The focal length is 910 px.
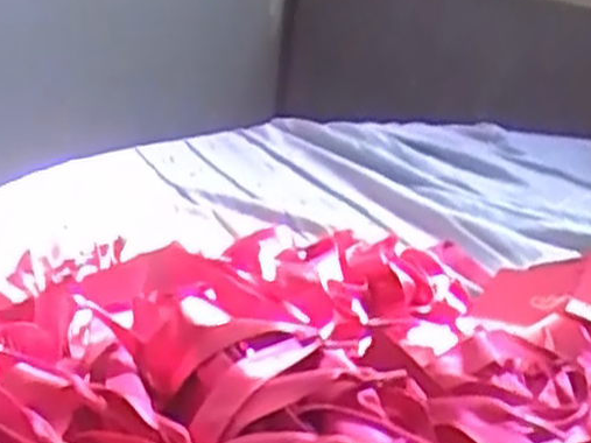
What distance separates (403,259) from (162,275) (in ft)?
0.712

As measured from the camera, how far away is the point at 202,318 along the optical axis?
0.424m

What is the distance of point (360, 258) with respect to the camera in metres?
0.628

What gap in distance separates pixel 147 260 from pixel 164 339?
11.3 cm

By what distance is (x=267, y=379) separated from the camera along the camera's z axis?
0.374m

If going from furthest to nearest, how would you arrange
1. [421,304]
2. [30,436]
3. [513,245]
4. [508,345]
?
[513,245]
[421,304]
[508,345]
[30,436]

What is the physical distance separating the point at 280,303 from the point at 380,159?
728 mm

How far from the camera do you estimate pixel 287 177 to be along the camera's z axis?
104.3 cm

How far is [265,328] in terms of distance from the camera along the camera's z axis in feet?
1.353

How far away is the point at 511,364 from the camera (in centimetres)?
49.7

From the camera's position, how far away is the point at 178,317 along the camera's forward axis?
0.420 metres

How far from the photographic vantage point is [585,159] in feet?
4.153

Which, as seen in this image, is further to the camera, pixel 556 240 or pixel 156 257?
pixel 556 240

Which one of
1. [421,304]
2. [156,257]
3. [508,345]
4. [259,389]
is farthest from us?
[421,304]

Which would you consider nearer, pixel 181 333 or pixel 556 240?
pixel 181 333

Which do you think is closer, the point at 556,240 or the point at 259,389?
the point at 259,389

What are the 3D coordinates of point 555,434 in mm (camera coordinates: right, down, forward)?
(114, 93, 399)

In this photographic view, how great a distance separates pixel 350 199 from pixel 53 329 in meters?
0.673

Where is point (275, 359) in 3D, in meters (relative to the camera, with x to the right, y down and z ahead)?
(-0.009, 0.059, 0.389)

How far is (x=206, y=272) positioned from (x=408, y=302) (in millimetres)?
158

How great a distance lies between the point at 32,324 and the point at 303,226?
530mm

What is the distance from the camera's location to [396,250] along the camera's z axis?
666mm

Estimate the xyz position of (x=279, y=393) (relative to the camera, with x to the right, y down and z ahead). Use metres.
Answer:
(-0.007, 0.068, 0.363)
